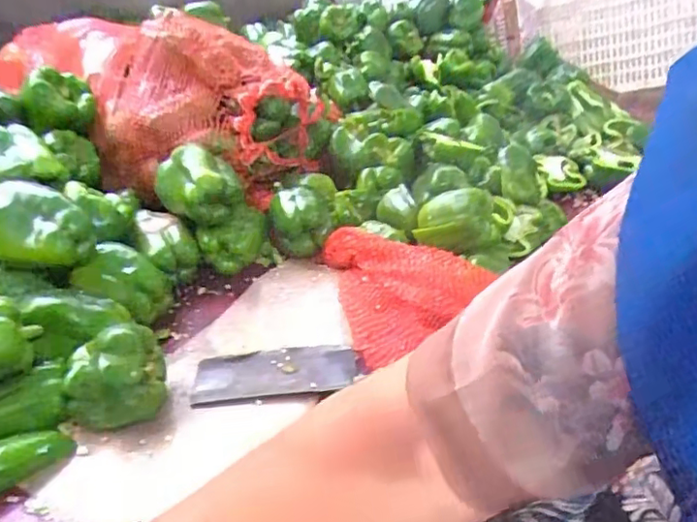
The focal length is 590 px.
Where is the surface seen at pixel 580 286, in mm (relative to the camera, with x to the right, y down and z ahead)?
(90, 10, 229)

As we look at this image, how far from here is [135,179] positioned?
88.5cm

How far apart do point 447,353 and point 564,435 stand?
0.205ft

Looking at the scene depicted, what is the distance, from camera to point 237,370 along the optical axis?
0.62 meters

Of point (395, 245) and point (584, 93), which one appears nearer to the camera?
point (395, 245)

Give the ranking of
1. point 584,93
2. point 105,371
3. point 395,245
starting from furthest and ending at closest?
point 584,93
point 395,245
point 105,371

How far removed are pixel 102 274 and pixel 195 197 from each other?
14.4 cm

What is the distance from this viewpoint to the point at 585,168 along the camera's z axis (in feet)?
3.42

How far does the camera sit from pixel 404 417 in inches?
11.04

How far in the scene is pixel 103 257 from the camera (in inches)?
26.45

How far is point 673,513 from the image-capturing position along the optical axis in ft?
1.12

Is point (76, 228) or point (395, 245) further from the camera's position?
point (395, 245)

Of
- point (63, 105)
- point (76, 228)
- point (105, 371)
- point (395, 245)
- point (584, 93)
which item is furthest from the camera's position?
point (584, 93)

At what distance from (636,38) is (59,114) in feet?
5.19

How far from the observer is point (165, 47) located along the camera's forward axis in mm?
908

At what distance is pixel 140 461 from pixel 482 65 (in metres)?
1.11

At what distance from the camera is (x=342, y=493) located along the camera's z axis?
0.923ft

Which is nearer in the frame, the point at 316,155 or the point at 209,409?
the point at 209,409

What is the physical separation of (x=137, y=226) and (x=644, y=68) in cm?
149.1

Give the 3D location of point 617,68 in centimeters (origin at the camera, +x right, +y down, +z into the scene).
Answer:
(74.0, -53.0, 161.8)

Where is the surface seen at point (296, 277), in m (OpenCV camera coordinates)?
(-0.068, 0.022, 0.776)

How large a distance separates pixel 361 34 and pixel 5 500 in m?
1.11

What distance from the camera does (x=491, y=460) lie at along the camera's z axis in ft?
0.86
